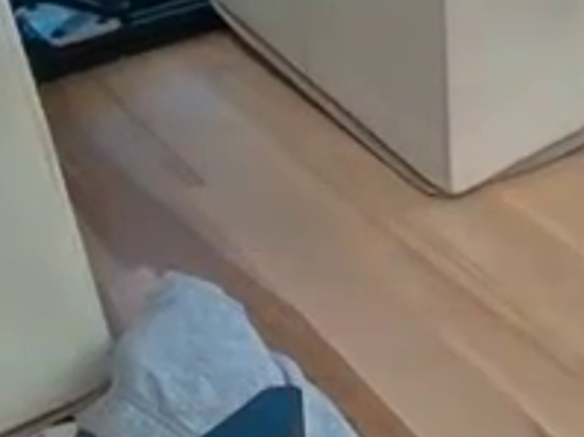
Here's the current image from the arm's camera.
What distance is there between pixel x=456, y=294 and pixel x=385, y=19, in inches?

~6 inches

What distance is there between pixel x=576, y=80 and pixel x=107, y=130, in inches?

~11 inches

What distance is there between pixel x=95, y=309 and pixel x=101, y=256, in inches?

~5 inches

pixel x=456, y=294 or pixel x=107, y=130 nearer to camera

pixel x=456, y=294

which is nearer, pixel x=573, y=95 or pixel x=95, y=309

pixel x=95, y=309

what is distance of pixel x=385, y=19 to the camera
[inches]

~19 inches

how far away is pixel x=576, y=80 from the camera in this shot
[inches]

~20 inches

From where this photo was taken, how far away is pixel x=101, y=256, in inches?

~20 inches

